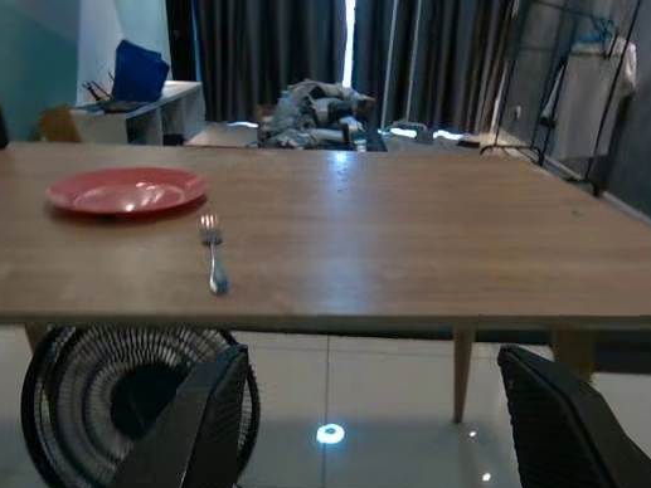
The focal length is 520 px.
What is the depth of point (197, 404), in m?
0.084
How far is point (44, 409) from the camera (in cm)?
72.1
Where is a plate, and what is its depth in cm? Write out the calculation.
Position in the image: (126, 191)
Endpoints: (45, 196), (206, 189)
Size in pixels = √((206 - 45)² + (196 - 189)²) = 161 px
Real size ≈ 22.5 cm
Depth = focal length × real size / size in pixels = 520 × 22.5 / 161 = 72.7 cm
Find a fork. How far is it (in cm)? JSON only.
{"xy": [212, 243], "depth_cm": 62.4}
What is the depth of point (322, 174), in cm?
96.1
